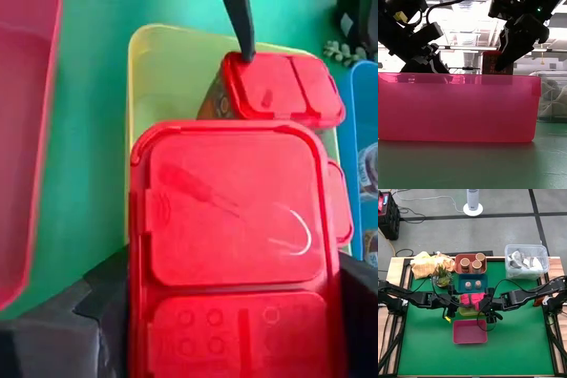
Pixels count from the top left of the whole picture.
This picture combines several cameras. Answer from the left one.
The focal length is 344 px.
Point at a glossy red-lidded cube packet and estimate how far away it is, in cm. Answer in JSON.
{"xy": [233, 242], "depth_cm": 7.5}
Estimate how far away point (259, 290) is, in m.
0.074
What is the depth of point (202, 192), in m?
0.077
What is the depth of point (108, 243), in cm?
21.4
